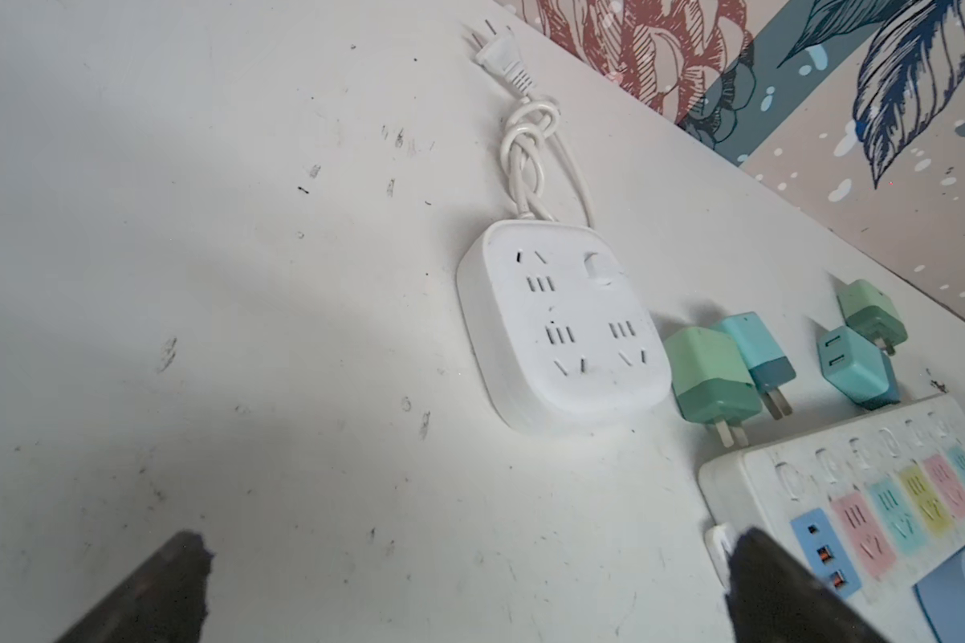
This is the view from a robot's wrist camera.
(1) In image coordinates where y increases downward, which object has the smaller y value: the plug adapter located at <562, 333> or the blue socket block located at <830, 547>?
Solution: The plug adapter.
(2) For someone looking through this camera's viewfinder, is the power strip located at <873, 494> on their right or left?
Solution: Right.
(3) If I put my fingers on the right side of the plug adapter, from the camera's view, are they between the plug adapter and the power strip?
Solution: Yes.
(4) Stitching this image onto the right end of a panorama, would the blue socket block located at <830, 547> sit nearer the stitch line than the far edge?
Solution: No.
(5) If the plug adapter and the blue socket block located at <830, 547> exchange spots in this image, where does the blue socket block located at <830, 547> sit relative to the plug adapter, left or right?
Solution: Left.
